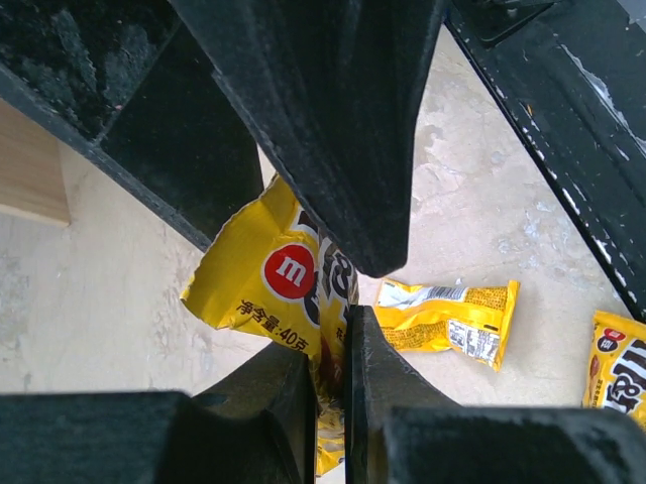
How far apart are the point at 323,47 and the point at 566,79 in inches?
13.85

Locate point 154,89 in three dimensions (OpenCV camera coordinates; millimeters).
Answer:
(-32, -29, 86)

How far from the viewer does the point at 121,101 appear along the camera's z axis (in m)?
0.081

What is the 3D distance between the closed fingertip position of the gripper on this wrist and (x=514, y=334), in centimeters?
21.8

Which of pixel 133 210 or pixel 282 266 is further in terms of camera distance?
pixel 133 210

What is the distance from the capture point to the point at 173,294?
486mm

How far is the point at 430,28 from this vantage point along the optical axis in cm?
7.6

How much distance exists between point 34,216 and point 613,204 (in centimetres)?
63.5

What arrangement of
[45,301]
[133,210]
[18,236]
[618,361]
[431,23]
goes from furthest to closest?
1. [18,236]
2. [45,301]
3. [133,210]
4. [618,361]
5. [431,23]

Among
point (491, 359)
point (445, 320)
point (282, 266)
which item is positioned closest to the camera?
point (282, 266)

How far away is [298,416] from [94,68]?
2.87 inches

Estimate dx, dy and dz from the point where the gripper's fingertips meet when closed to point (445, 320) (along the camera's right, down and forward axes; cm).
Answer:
(8.5, 3.1, 16.5)

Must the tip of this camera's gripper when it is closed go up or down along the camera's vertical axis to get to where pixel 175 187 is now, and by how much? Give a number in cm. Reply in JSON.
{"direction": "up", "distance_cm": 3.7}

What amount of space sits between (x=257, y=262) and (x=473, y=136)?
323mm

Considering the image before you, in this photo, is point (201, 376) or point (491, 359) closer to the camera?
point (491, 359)

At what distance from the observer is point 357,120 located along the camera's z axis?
2.72 inches

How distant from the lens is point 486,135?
0.361m

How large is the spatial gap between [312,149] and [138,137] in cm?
4.0

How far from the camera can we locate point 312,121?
0.060 metres

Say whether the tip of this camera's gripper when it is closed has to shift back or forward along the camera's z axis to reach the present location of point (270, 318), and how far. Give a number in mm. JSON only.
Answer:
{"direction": "back", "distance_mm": 54}

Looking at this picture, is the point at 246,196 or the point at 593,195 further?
the point at 593,195

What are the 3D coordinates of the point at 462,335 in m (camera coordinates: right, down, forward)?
(0.101, 0.067, 0.303)

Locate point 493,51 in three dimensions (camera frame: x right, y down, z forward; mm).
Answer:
(151, -169, 373)

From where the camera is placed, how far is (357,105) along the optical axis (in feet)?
0.226

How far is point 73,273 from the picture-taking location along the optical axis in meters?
0.579

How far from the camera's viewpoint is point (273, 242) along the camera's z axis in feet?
0.320

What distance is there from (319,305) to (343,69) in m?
0.058
